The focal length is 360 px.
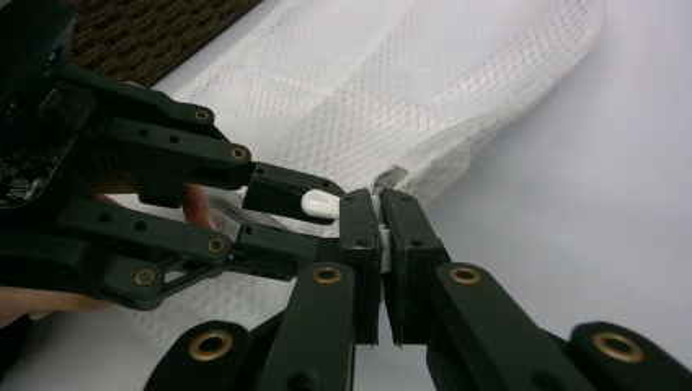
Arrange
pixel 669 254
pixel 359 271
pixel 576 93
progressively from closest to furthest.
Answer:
pixel 359 271 < pixel 669 254 < pixel 576 93

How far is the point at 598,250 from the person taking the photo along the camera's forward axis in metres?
0.157

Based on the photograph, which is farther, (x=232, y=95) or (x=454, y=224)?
(x=232, y=95)

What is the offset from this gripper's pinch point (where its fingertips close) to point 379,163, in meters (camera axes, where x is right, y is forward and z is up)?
(0.011, 0.099, 0.025)

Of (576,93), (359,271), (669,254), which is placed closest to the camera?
(359,271)

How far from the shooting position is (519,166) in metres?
0.191

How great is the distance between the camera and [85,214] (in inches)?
4.49

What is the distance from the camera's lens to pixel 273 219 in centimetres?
19.2

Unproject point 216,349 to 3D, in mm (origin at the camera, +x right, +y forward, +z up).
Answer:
(-20, 54, -24)

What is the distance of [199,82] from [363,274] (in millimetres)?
282

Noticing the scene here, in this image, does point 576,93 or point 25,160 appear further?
point 576,93

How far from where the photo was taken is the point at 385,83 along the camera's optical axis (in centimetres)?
25.6

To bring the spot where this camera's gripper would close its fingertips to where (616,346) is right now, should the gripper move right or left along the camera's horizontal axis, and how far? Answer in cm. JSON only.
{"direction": "right", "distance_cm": 3.3}

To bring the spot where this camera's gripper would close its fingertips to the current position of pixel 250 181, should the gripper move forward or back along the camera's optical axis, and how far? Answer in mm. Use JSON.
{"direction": "forward", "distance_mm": 44}

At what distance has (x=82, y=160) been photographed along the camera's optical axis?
0.422 feet

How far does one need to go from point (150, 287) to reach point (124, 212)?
0.028 m

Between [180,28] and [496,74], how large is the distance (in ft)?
0.883

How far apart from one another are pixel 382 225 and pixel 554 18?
261 millimetres

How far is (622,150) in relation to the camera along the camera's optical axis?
0.610 ft

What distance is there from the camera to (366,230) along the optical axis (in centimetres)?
8.6

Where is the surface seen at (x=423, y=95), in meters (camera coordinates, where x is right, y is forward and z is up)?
(0.053, 0.242, 0.068)

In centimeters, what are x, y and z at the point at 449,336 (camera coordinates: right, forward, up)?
(1.9, 6.4, -2.6)

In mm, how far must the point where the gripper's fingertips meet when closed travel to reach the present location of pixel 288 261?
37

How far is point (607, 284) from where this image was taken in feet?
0.483

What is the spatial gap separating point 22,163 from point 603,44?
1.050 ft

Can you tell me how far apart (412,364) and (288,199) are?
8.6 centimetres

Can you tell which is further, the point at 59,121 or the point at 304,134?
the point at 304,134
